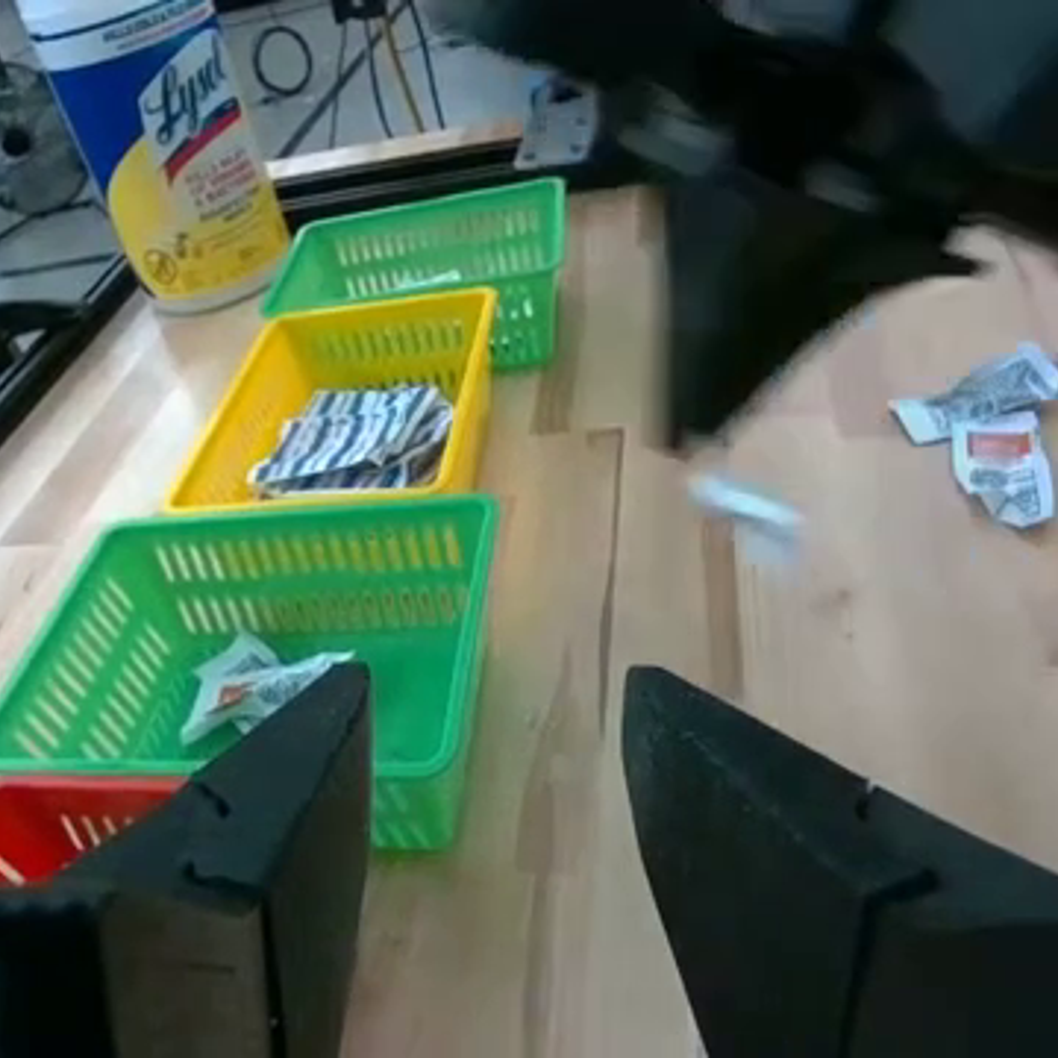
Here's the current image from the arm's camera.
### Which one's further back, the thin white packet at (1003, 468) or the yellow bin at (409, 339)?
For the thin white packet at (1003, 468) versus the yellow bin at (409, 339), the deeper object is the yellow bin.

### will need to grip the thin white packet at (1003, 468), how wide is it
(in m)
To grasp the thin white packet at (1003, 468), the gripper must open about 0.031 metres.

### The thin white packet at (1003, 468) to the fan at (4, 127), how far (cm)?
Taking depth into account, the thin white packet at (1003, 468) and the fan at (4, 127) are 395.5 centimetres apart.

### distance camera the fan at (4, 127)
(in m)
The range from the camera to the fan at (4, 127) is 3.550 metres.

